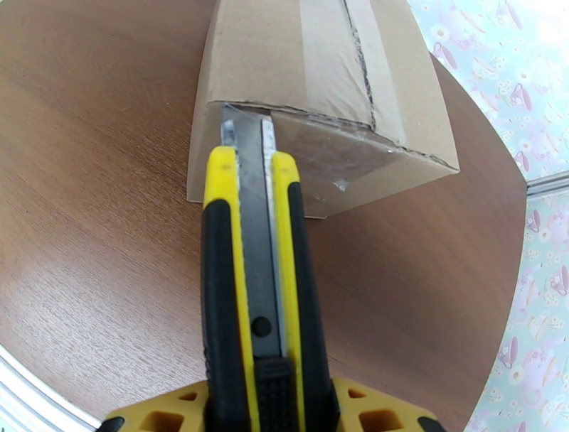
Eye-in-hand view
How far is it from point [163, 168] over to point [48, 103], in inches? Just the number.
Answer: 6.1
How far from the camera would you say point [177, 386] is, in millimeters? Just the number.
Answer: 224
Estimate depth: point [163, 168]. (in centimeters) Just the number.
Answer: 24.2
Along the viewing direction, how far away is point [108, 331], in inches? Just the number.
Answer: 8.3
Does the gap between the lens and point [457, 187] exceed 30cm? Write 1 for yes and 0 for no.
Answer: 1
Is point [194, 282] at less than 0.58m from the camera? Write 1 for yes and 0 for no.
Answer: 1
